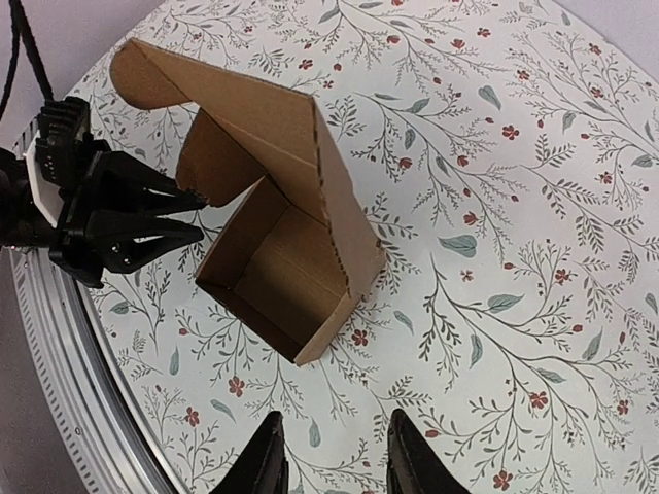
1. Please tell me the depth of the spot at (536, 436) as seen from the camera. Give it in mm. Tell me briefly.
The depth is 228 mm.
2. Along the viewing direction, how far away is the spot at (415, 377), in mm? Tell me briefly.
The spot at (415, 377) sits about 266 mm away.
3. Compared with the spot at (99, 125), is the spot at (336, 47) farther from the camera?
nope
4. How far does the spot at (198, 137) lie from the point of view of this shot, in mm? Tell me briefly.
191 mm.
5. Depth of the spot at (565, 166) from the viewer, in mm? Tell me briefly.
Maybe 276 mm.
6. Let me check the distance from the spot at (415, 377) to the spot at (536, 436). Give it in mm. Tell me briefly.
Straight line: 122 mm.
7. How far back from the lens is the spot at (428, 58), in mm? Tell me briefly.
Maybe 335 mm.
